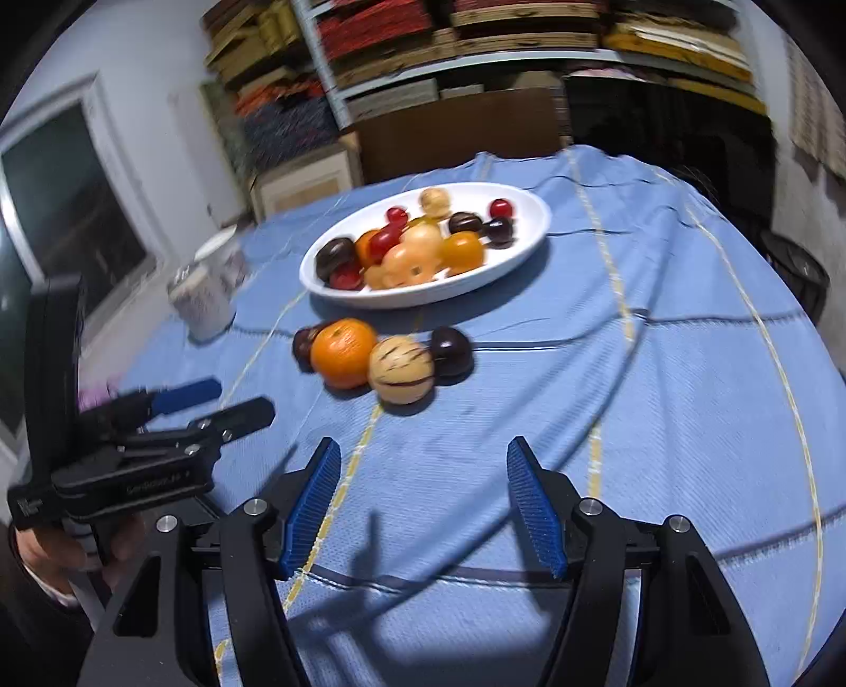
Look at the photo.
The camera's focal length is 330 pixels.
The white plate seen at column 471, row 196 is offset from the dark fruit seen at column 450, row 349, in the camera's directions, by 1.7 in to the right, 7.8 in up and 6.8 in forward.
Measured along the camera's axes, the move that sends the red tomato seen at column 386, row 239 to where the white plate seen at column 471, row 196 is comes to 3.5 in to the right, 4.1 in up and 4.4 in forward.
